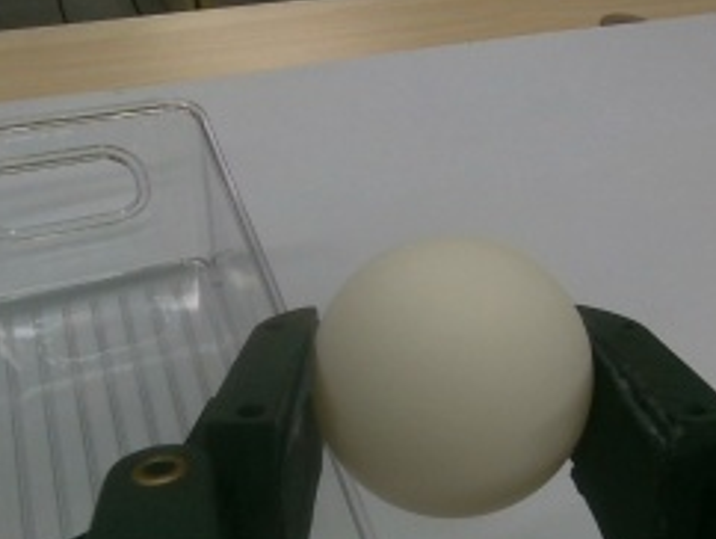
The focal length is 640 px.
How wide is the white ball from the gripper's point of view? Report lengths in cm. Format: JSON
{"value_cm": 3.3}
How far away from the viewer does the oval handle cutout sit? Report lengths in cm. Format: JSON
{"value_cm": 22.1}
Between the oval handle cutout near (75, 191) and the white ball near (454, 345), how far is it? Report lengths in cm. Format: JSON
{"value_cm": 19.4}
